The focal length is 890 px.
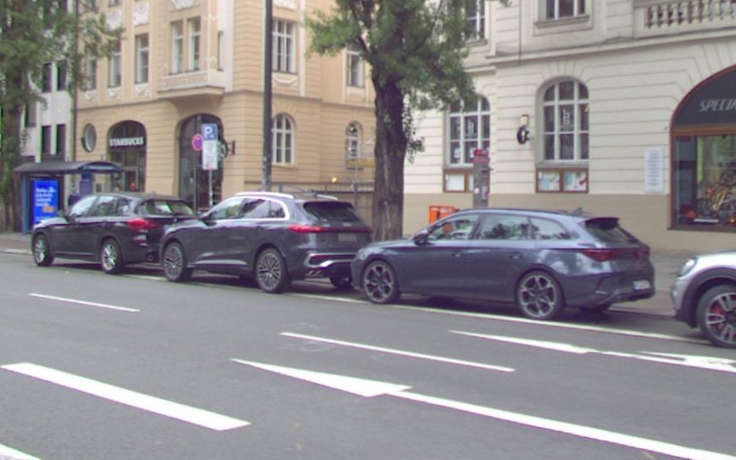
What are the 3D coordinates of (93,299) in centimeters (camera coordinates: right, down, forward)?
(-401, 98, 1331)

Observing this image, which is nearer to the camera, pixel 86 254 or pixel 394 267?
pixel 394 267

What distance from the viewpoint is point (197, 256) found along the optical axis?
15.9 m

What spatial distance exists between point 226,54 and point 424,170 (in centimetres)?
1193

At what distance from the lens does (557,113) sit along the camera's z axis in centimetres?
2479

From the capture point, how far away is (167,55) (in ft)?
127

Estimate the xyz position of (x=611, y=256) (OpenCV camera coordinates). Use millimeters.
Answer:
(3044, 318, 10976)

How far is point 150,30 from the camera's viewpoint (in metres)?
41.1

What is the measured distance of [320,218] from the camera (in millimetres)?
14325

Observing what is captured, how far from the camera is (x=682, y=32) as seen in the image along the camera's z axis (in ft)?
71.1

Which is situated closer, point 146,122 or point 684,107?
point 684,107

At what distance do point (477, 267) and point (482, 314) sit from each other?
2.02 ft

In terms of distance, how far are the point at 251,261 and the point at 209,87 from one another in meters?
23.2

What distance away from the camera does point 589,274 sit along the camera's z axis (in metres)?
11.0

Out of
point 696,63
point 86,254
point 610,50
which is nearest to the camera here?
point 86,254

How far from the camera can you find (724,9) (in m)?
21.1

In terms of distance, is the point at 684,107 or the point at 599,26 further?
the point at 599,26

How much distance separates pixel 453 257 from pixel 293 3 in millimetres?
27809

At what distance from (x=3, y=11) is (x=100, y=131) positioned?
13240 millimetres

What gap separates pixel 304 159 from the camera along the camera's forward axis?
3874 centimetres

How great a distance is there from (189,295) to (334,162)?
2751 cm

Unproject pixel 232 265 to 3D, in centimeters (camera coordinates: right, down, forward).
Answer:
(-231, 57, 1532)

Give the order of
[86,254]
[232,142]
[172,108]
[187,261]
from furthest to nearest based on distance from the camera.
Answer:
[172,108]
[232,142]
[86,254]
[187,261]
